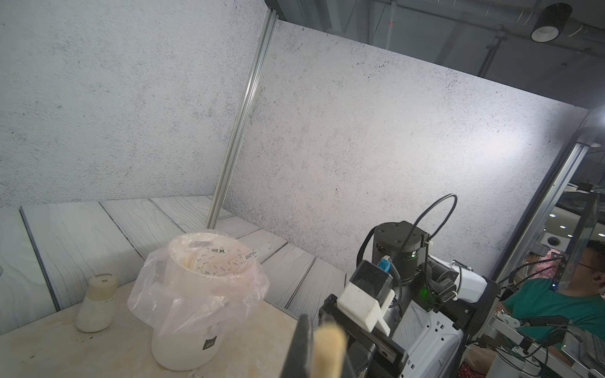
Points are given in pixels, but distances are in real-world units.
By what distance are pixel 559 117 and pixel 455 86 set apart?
0.913ft

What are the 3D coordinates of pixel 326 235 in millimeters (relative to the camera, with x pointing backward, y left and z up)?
(-796, -64, -124)

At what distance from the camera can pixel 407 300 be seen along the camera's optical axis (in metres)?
0.306

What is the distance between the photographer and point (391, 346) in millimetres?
212

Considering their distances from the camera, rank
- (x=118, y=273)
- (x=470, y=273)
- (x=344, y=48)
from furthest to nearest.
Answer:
(x=344, y=48) → (x=118, y=273) → (x=470, y=273)

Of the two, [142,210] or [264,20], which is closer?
[142,210]

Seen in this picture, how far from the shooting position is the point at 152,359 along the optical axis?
468mm

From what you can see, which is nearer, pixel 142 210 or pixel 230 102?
pixel 142 210

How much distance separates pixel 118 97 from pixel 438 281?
714 mm

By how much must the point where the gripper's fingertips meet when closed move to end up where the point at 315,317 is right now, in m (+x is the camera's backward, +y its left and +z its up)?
(-0.722, -0.023, -0.374)

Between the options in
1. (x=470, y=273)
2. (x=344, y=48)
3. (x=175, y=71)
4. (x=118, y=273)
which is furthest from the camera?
(x=344, y=48)

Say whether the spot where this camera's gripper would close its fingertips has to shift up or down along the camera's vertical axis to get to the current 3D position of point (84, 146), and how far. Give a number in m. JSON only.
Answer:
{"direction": "up", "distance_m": 0.157}

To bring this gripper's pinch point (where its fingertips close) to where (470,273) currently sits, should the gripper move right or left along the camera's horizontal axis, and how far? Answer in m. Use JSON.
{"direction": "right", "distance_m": 0.334}

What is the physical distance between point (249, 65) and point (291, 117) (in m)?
0.243

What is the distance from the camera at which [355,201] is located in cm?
75.7

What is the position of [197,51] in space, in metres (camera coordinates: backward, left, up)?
(-0.591, 0.316, 0.391)

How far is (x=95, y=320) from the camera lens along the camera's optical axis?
1.526 feet

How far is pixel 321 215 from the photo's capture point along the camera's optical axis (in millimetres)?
796

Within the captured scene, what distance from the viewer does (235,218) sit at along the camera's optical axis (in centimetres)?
87.2

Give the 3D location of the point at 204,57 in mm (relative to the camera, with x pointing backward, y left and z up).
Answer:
(-618, 309, 392)

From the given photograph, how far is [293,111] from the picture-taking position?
79.1 centimetres

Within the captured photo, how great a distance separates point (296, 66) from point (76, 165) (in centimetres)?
67.6

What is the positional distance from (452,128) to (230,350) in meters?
0.880

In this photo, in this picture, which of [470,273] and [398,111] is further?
[398,111]

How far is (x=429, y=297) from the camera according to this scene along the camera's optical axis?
31.6 centimetres

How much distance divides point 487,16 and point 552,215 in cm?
172.1

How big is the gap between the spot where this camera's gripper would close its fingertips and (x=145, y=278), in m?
0.429
